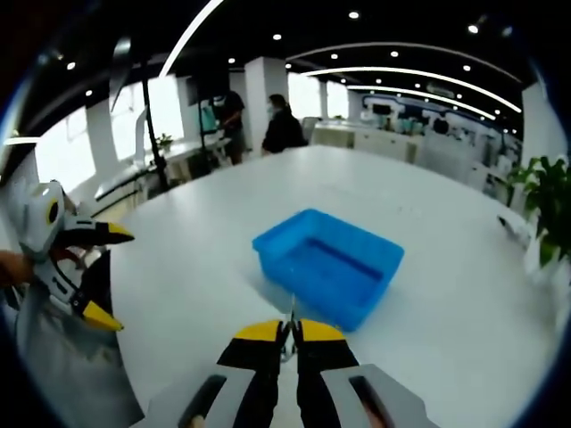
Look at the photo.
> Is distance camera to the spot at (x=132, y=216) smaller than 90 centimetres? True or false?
True.
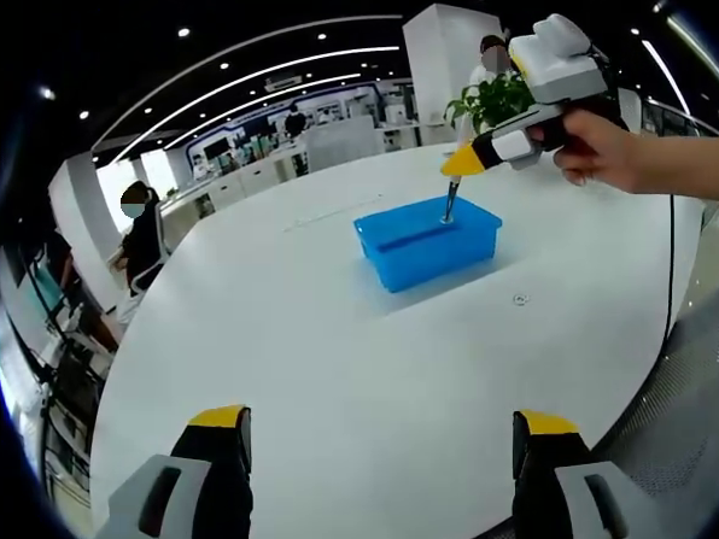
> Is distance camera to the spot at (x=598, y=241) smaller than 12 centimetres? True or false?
False.
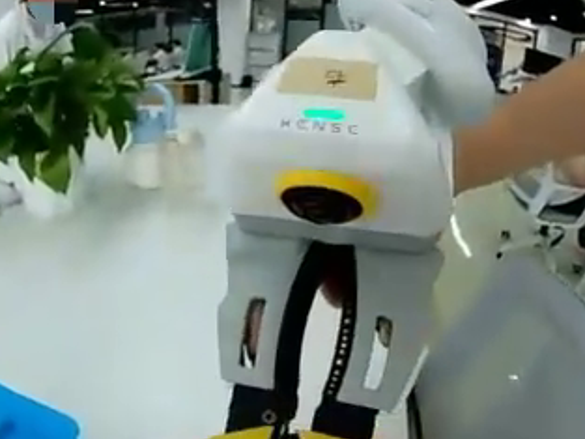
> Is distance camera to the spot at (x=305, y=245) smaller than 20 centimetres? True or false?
True.
